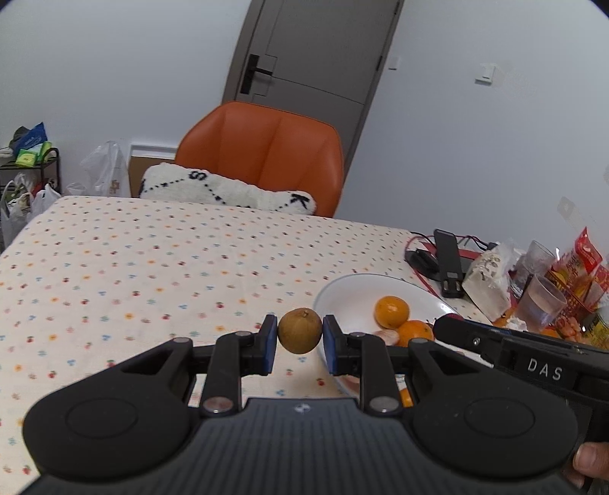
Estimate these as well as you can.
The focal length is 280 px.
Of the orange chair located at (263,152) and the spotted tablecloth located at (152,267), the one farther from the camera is the orange chair.
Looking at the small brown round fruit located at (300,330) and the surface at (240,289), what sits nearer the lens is the small brown round fruit located at (300,330).
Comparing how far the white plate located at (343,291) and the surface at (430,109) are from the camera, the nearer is the white plate located at (343,291).
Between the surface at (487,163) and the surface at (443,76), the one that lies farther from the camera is the surface at (443,76).
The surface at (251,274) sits 329 millimeters from the camera.
